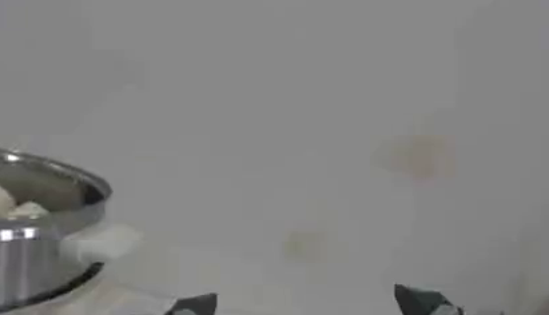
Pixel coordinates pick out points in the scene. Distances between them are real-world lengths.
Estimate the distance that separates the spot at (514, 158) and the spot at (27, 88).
About 79.8cm.
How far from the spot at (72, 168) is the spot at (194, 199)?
About 23.3cm.
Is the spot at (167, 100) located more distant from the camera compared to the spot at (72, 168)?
Yes.
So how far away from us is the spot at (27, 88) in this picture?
About 72.1cm.
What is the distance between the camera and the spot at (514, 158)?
About 69.5cm.
